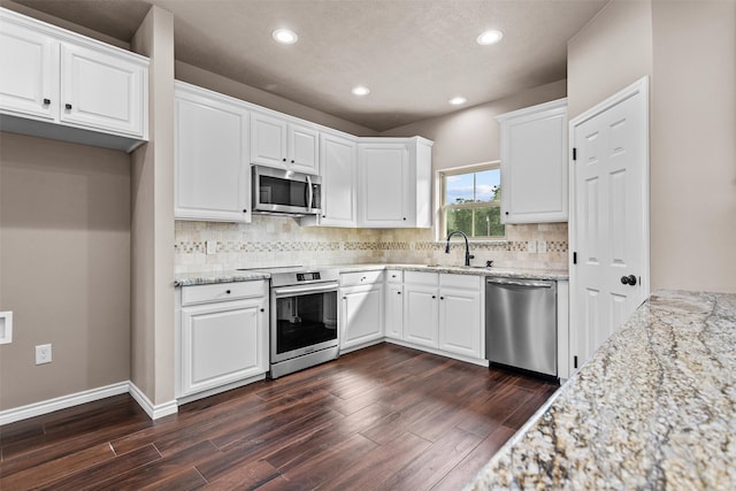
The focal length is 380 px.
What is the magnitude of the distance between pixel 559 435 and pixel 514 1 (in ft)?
9.41

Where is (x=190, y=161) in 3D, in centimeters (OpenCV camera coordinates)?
(-138, -65, 296)

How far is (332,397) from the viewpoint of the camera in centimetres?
284

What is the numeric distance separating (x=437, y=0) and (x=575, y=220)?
186 centimetres

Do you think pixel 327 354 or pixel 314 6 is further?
pixel 327 354

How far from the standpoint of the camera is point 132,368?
2926 mm

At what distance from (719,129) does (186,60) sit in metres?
3.74

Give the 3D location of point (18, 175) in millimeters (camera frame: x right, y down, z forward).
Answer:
(-2278, -458, 2486)

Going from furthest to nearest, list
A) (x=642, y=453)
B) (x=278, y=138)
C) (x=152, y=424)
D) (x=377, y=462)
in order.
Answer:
1. (x=278, y=138)
2. (x=152, y=424)
3. (x=377, y=462)
4. (x=642, y=453)

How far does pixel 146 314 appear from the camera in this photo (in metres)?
2.66

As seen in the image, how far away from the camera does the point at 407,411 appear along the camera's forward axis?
8.57 ft

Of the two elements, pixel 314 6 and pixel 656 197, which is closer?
pixel 656 197

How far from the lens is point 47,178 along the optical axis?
8.51 ft

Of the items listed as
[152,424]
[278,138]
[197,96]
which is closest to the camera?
[152,424]

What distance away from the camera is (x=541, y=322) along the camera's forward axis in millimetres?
3184

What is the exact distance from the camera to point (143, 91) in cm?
256

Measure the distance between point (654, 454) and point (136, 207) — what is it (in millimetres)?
3240

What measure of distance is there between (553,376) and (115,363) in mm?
3465

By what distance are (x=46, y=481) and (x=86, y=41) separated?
96.7 inches

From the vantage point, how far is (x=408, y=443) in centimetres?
220

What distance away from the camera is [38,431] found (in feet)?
7.70

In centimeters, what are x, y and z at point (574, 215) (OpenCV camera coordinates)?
(159, -23, 293)
